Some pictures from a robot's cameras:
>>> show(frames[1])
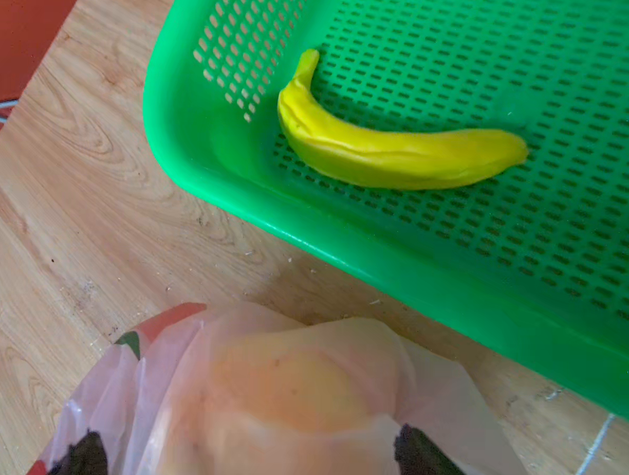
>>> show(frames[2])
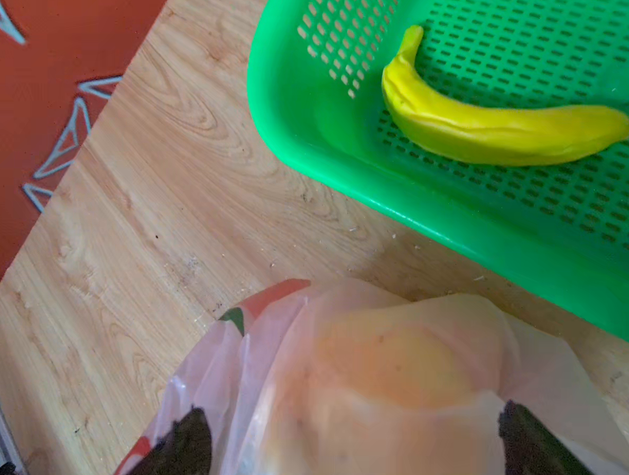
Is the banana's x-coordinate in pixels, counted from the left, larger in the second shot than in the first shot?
Yes.

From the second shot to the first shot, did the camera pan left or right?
Right.

